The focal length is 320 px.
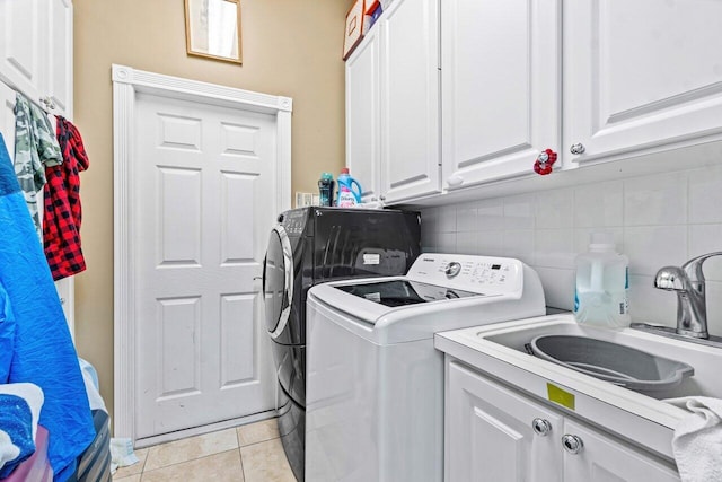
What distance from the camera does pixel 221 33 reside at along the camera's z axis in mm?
2021

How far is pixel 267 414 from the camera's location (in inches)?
86.1

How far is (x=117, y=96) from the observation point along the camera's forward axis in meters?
1.79

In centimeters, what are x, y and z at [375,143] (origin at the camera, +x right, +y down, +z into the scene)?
(8, -56, 185)

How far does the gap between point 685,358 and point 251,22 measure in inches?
104

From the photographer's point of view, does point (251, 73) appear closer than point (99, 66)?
No

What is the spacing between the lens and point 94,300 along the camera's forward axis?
1786 mm

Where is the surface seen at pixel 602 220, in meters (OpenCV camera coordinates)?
(0.82, -0.07, 1.09)

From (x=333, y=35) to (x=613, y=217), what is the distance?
2.18 m

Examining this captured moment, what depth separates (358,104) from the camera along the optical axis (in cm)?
207

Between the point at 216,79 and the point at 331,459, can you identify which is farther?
the point at 216,79

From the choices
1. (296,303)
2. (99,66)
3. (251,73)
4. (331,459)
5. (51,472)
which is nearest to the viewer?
(51,472)

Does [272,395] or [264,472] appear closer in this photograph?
[264,472]

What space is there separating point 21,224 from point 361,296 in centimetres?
107

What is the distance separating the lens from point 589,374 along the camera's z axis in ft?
2.18

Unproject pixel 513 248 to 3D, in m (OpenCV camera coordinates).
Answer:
(0.66, 0.03, 1.40)

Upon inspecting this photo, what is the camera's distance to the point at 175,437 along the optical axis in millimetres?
1955

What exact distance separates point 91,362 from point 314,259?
1423 millimetres

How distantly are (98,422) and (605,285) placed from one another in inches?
73.3

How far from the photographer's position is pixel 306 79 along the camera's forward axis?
2.27m

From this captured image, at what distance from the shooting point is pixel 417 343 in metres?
0.91

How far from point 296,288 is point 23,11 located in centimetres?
149

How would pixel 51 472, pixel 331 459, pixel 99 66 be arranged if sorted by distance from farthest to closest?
pixel 99 66 → pixel 331 459 → pixel 51 472
